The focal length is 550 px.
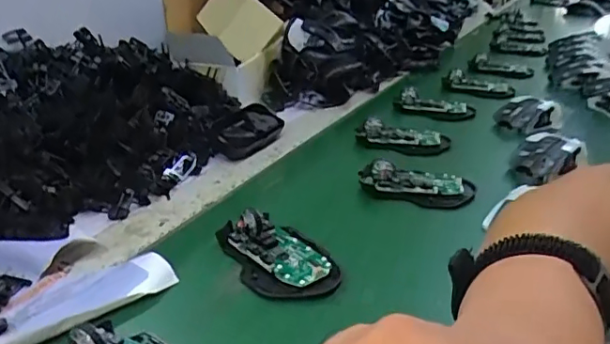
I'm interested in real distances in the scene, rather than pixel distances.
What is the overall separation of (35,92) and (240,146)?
0.223m

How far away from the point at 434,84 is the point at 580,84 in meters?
0.251

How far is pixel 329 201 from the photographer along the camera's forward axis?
553 mm

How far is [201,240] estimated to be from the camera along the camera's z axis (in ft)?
1.503

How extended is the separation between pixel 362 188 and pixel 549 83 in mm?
638

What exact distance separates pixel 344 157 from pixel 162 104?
0.768ft

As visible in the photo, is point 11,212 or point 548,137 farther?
point 548,137

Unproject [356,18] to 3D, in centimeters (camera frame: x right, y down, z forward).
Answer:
(10.2, -30.5, 108.9)

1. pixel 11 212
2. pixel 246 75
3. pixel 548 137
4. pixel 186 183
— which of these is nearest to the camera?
pixel 11 212

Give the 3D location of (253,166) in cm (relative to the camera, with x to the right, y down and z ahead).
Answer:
(-5.7, -0.6, 61.4)

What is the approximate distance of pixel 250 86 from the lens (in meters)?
0.769

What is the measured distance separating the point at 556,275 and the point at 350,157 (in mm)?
442

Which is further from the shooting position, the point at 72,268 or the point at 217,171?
the point at 217,171

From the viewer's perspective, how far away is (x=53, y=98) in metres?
0.571

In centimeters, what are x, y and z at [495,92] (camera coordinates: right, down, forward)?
(32.6, -13.5, 93.5)

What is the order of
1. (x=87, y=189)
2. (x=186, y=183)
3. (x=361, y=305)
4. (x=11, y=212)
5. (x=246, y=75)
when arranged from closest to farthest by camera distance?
(x=361, y=305)
(x=11, y=212)
(x=87, y=189)
(x=186, y=183)
(x=246, y=75)

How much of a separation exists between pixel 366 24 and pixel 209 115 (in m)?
0.534

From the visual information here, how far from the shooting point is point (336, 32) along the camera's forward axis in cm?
97.8

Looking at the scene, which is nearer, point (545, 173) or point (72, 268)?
point (72, 268)

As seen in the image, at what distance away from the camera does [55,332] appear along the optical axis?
34.9 centimetres

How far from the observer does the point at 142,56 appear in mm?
694

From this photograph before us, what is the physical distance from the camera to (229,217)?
19.54 inches

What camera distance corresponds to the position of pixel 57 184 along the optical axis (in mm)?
501
